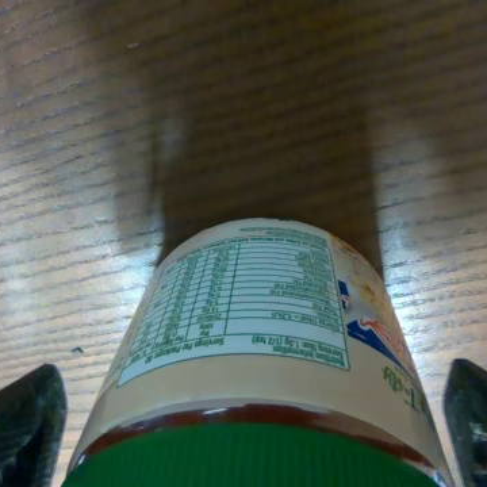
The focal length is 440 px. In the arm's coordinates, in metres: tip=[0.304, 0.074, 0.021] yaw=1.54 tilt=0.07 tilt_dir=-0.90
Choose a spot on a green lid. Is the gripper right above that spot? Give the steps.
Green lid: pixel (241, 453)
Spot straight below the gripper: (254, 307)
Error right in the picture ≈ 0.001 m
Error up in the picture ≈ 0.025 m, ignoring height (the point only appears below the landing spot because of the viewpoint)
Picture right, in the arm's axes = (cos(yaw), sin(yaw)) = (cos(1.54), sin(1.54)) = (0.031, 1.000)
Picture up, in the arm's axes = (-sin(yaw), cos(yaw)) = (-1.000, 0.031)
Move = error right · picture right + error up · picture up = 0.001 · (0.031, 1.000) + 0.025 · (-1.000, 0.031) = (-0.025, 0.002) m
Goal = tip + move = (0.304, 0.074) + (-0.025, 0.002) = (0.279, 0.076) m
Length of the move = √((-0.025)² + 0.002²) = 0.025 m
Lined up (within 0.02 m)? 0.025 ≥ 0.02, so no
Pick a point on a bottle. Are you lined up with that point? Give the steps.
Bottle: pixel (261, 391)
Spot straight below the gripper: (254, 307)
Error right in the picture ≈ 0.004 m
Error up in the picture ≈ 0.026 m, ignoring height (the point only appears below the landing spot because of the viewpoint)
Picture right, in the arm's axes = (cos(yaw), sin(yaw)) = (cos(1.54), sin(1.54)) = (0.031, 1.000)
Picture up, in the arm's axes = (-sin(yaw), cos(yaw)) = (-1.000, 0.031)
Move = error right · picture right + error up · picture up = 0.004 · (0.031, 1.000) + 0.026 · (-1.000, 0.031) = (-0.026, 0.005) m
Goal = tip + move = (0.304, 0.074) + (-0.026, 0.005) = (0.278, 0.079) m
Length of the move = √((-0.026)² + 0.005²) = 0.026 m
Lined up (within 0.02 m)? 0.026 ≥ 0.02, so no
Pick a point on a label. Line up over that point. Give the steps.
Label: pixel (265, 325)
Spot straight below the gripper: (254, 307)
Error right in the picture ≈ 0.004 m
Error up in the picture ≈ 0.027 m, ignoring height (the point only appears below the landing spot because of the viewpoint)
Picture right, in the arm's axes = (cos(yaw), sin(yaw)) = (cos(1.54), sin(1.54)) = (0.031, 1.000)
Picture up, in the arm's axes = (-sin(yaw), cos(yaw)) = (-1.000, 0.031)
Move = error right · picture right + error up · picture up = 0.004 · (0.031, 1.000) + 0.027 · (-1.000, 0.031) = (-0.027, 0.005) m
Goal = tip + move = (0.304, 0.074) + (-0.027, 0.005) = (0.277, 0.079) m
Length of the move = √((-0.027)² + 0.005²) = 0.027 m
Already lined up (within 0.02 m)? 0.027 ≥ 0.02, so no
